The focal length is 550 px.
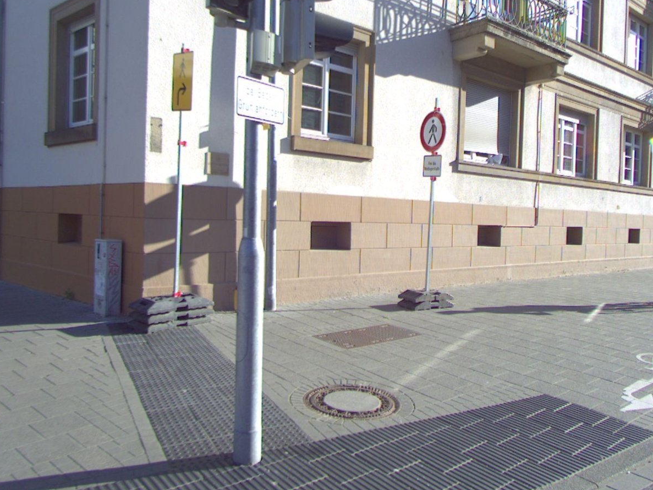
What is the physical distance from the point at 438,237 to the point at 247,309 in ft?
14.1

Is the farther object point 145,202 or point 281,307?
point 281,307

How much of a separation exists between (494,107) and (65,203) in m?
8.30

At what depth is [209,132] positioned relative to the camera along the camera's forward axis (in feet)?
23.3

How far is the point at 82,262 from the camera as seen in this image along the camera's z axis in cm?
778

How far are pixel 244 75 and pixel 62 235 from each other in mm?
6456

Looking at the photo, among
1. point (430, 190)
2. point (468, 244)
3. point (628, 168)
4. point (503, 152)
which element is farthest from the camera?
point (628, 168)

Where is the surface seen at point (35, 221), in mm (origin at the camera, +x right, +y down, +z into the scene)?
(-4644, -366, 8826)

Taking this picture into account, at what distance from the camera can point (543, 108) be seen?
12.2 meters

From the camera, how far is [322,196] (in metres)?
8.33

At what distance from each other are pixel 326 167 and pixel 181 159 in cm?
266

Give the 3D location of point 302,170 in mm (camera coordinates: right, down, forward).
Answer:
(-346, -1059, 8082)

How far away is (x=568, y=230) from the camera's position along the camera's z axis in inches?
520

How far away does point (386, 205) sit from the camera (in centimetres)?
918

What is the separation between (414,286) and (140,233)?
4924 mm

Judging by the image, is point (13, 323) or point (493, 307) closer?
point (13, 323)

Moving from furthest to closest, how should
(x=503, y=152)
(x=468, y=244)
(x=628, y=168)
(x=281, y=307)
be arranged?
(x=628, y=168) → (x=503, y=152) → (x=468, y=244) → (x=281, y=307)

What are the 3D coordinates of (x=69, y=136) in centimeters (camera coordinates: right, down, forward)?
(-366, -149, 781)

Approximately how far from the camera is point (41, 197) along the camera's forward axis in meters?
8.65

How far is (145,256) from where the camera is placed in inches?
262

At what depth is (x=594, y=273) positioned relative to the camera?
13169mm

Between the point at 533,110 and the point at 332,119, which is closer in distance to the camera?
the point at 332,119

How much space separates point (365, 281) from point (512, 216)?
4.42 meters
